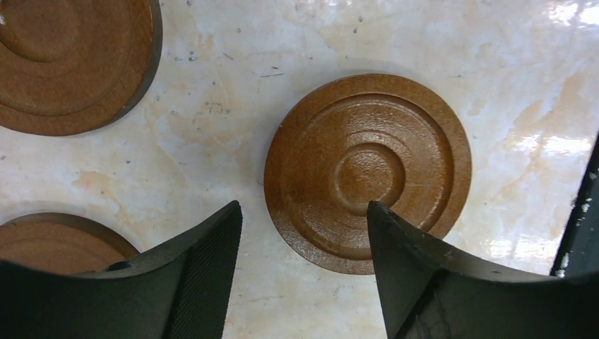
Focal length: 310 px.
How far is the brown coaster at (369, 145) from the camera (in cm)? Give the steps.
Actual size ≈ 10.9 cm
Opposite edges: (272, 218), (459, 122)
Size in pixels = √((459 − 272)² + (218 − 122)²) = 210 px
Depth = focal length × actual size / size in pixels = 310 × 10.9 / 210 = 16.1 cm
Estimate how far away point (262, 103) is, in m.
0.158
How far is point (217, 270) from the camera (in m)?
0.105
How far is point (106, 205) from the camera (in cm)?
17.1
